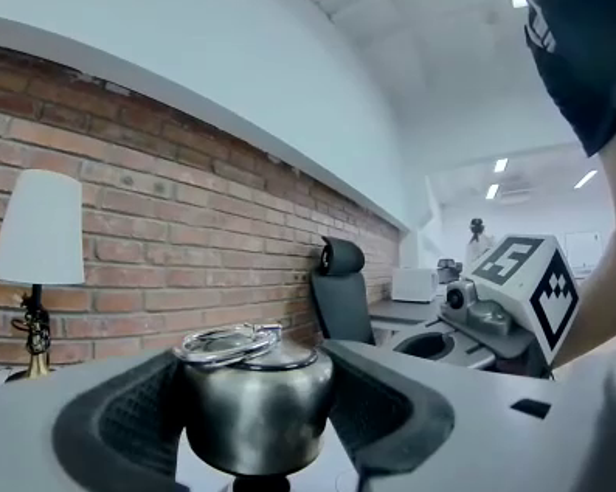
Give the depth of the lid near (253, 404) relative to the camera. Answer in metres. 0.066 metres
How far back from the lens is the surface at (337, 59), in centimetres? 124.8 centimetres
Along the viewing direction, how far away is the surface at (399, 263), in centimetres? 241.8 centimetres
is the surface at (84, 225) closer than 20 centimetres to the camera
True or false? false
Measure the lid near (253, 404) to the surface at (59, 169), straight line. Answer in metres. 0.600 metres
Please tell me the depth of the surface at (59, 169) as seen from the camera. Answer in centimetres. 30.9 centimetres
